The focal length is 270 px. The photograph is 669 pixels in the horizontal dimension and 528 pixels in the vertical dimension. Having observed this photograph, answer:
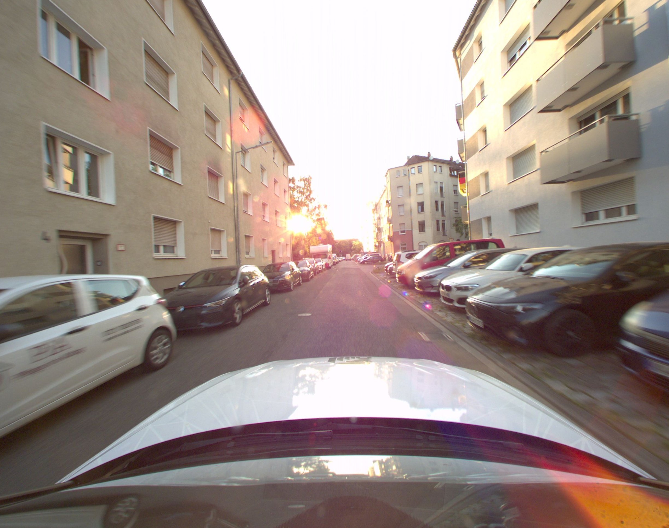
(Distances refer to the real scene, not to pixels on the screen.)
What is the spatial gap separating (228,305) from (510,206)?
14424mm

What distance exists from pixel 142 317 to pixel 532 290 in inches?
221

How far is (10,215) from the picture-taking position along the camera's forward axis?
5.79m

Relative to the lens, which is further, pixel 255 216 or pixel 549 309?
pixel 255 216

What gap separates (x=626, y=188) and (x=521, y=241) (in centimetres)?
497

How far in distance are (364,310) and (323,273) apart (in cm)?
1689

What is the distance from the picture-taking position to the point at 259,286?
26.8 feet

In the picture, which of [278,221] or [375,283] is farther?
[278,221]

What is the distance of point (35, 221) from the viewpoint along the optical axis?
20.4ft

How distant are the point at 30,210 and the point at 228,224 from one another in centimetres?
981

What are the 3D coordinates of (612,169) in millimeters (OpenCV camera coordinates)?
(9074, -3038, 8159)

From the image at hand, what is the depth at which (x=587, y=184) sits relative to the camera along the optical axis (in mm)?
9074

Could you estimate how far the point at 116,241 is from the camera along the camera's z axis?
826 cm

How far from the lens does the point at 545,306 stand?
3594mm

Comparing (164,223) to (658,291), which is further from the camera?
(164,223)

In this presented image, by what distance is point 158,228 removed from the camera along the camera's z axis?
10.4 meters

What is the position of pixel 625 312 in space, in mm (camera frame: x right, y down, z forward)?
(3181, 526, 2772)

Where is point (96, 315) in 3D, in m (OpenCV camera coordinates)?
(-2.72, 0.58, 3.19)

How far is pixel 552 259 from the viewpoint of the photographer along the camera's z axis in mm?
4983

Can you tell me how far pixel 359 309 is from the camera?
7.34 meters

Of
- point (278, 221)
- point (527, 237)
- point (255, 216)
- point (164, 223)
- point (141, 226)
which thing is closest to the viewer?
point (141, 226)

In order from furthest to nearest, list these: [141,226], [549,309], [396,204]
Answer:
[396,204]
[141,226]
[549,309]

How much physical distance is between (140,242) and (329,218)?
43.1m
